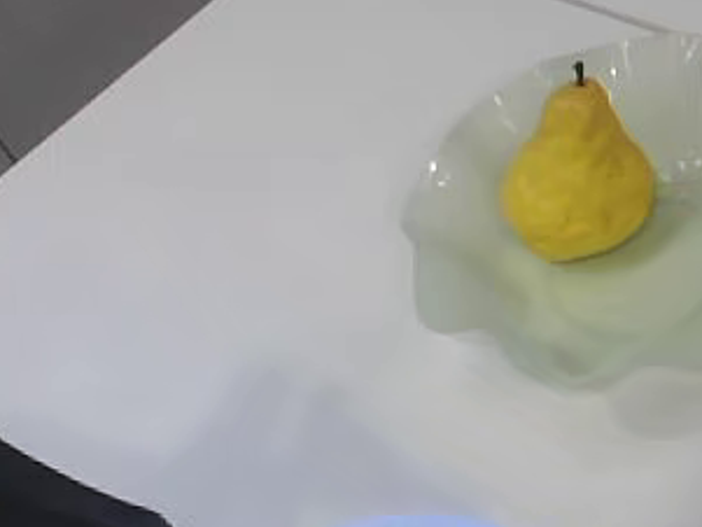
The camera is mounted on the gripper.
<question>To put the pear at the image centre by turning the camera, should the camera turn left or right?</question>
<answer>Right</answer>
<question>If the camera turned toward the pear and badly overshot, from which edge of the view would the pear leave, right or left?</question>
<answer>Left</answer>
